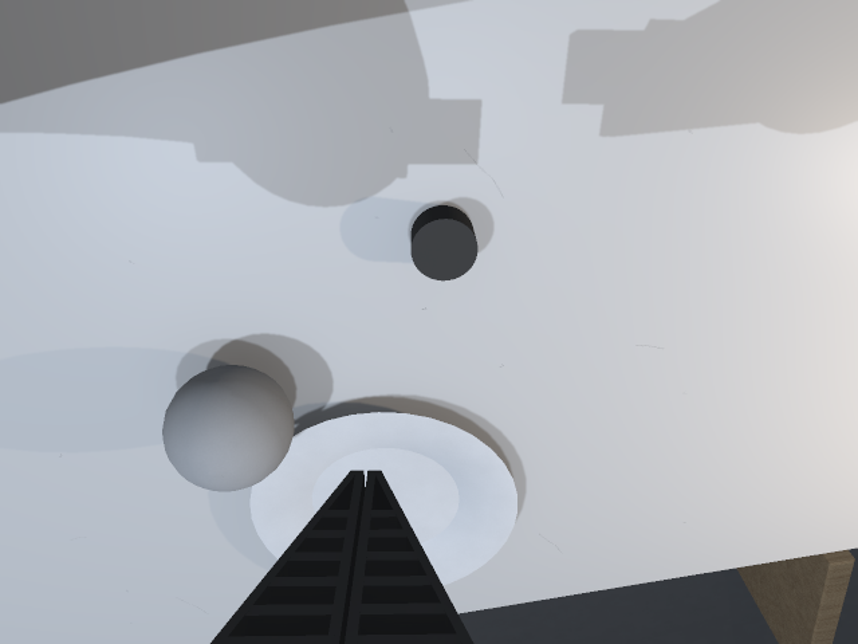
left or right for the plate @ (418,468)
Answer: Right, no doubt.
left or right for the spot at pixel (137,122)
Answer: Left, no doubt.
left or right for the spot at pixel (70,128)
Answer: Left, no doubt.
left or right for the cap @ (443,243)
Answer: Right, no doubt.
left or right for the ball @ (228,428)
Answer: Left, no doubt.
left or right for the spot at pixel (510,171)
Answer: Right, no doubt.
